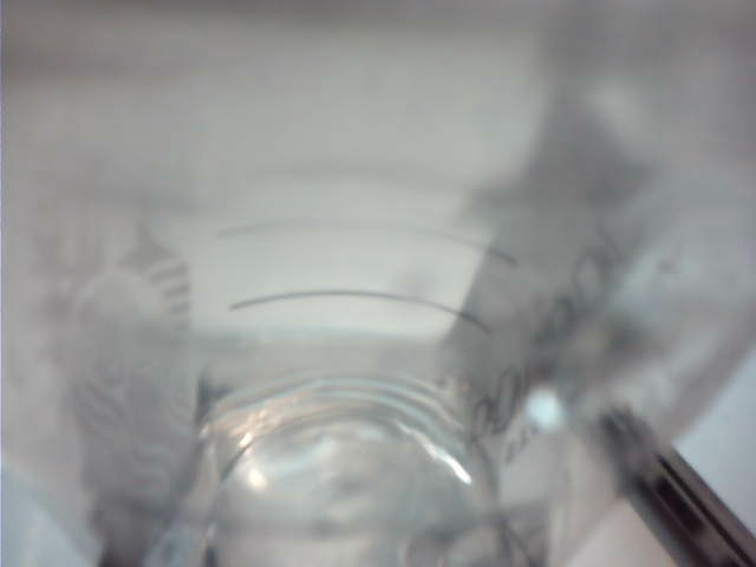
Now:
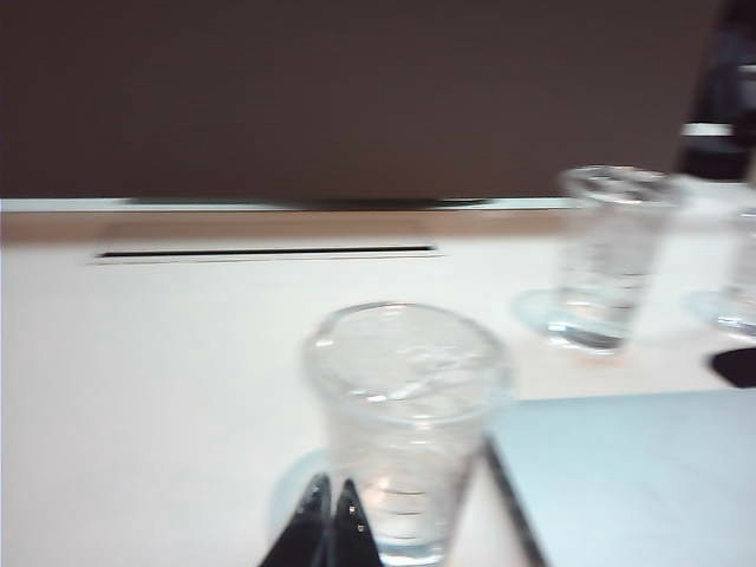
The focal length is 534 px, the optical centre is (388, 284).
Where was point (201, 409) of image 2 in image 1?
out of view
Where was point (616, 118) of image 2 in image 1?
out of view
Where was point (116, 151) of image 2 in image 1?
out of view
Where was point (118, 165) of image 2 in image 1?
out of view
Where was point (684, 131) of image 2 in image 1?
out of view
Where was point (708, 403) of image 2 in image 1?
out of view
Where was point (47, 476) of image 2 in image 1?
out of view
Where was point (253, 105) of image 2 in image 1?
out of view
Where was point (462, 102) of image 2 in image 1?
out of view
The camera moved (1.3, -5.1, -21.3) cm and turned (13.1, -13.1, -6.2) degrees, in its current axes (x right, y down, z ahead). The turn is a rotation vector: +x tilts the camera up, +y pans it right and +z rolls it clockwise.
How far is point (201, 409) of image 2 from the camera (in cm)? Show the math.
Same point in image 1: out of view, so can't triangulate
Estimated depth ≈ 38.4 cm
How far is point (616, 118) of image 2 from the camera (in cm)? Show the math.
Same point in image 1: out of view, so can't triangulate
Estimated depth ≈ 75.8 cm
